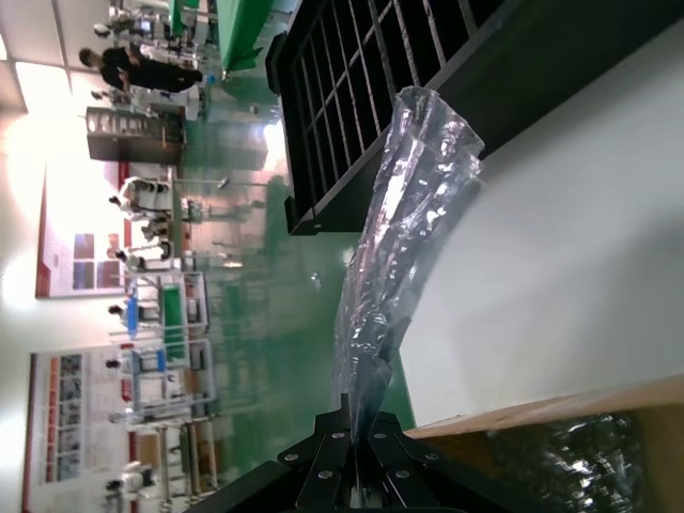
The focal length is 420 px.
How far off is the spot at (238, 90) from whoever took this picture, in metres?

4.817 m.

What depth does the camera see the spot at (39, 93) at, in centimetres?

658.0 cm.

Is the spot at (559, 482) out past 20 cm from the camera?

Yes.

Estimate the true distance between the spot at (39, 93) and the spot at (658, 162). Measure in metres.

8.388 m.

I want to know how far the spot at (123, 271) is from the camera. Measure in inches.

265.9 in.

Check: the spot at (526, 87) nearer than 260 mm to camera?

No.

